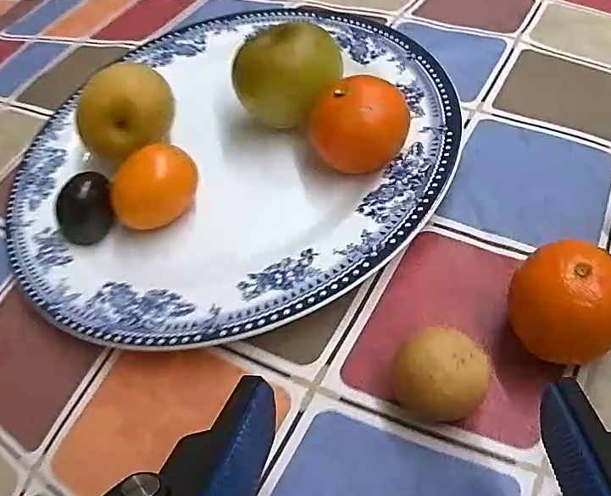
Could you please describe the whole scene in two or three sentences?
A white oval plate with a blue floral pattern and a dark blue rim sits on a surface covered in a colourful checked pattern, holding a green fruit, a yellowish-brown fruit, two orange fruits and a small dark oval item. To the right of the plate, a round tan item and another orange fruit rest directly on the patterned surface. The dark fingers of a gripper reach in from the bottom of the view.

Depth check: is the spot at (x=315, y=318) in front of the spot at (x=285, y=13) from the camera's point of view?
yes

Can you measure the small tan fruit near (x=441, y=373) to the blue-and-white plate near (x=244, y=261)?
3.4 inches

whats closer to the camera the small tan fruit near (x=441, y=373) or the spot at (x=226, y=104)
the small tan fruit near (x=441, y=373)

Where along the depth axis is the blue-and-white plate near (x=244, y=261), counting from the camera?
7.5 inches

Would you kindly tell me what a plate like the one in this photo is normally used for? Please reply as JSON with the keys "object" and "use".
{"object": "plate", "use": "holding and serving food"}

